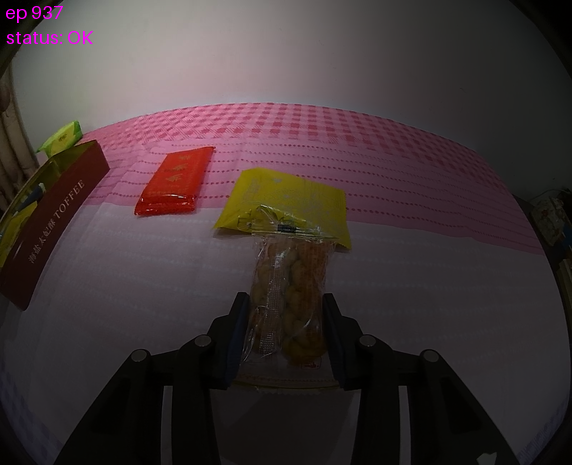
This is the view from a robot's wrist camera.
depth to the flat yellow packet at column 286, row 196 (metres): 0.16
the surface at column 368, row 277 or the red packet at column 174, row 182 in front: surface at column 368, row 277
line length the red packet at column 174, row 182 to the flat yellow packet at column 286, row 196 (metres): 0.11
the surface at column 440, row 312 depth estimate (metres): 0.12
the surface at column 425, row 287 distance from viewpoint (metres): 0.14
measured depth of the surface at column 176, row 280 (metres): 0.14
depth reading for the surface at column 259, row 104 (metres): 0.35
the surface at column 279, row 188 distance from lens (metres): 0.17
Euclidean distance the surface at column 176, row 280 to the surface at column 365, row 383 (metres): 0.13
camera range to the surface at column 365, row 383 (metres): 0.06
